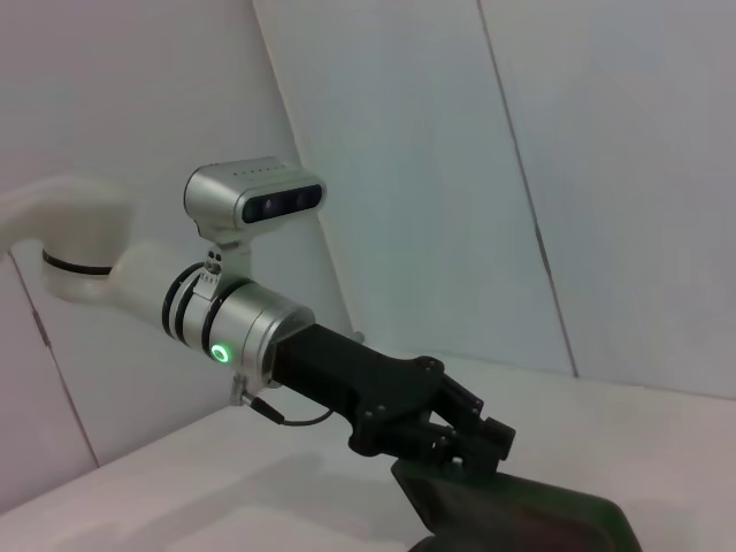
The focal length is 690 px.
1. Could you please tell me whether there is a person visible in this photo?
No, there is no person visible in the photo.
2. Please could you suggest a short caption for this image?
Robot arm with camera and black gripper
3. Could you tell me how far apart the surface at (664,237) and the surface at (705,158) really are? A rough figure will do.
Best guess: 8 cm.
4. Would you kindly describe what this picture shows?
A silver and white robot arm with a camera mounted on it and a black gripper reaches over a pale surface, near a dark object at the bottom edge, with light panels behind it.
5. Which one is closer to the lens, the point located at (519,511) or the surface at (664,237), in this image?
Should be the point located at (519,511).
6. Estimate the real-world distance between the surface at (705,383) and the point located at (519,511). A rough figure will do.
29 cm
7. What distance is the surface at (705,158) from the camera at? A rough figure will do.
About 53 cm from the camera.
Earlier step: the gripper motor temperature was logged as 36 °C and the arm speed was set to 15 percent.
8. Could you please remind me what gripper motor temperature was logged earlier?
36 °C
